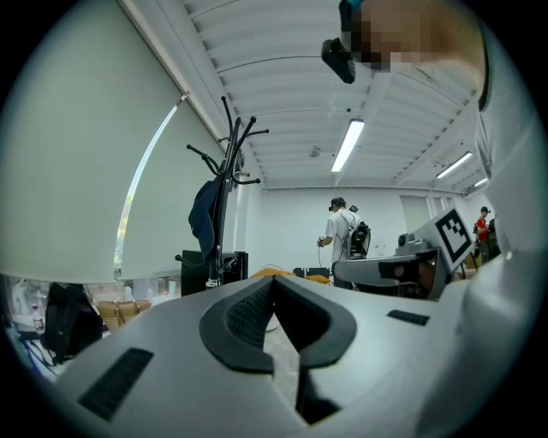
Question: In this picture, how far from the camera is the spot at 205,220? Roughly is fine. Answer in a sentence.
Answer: It's roughly 0.4 metres from the lens.

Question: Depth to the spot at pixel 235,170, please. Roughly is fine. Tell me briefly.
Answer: Approximately 0.6 metres.

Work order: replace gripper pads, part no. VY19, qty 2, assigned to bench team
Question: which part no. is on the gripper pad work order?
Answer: VY19

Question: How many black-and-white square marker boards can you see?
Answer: one

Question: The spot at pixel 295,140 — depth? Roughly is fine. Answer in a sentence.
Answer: Its depth is about 2.1 metres.

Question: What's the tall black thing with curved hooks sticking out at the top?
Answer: a coat rack

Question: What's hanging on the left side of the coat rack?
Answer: It's a dark blue piece of fabric, maybe a cap or a garment.

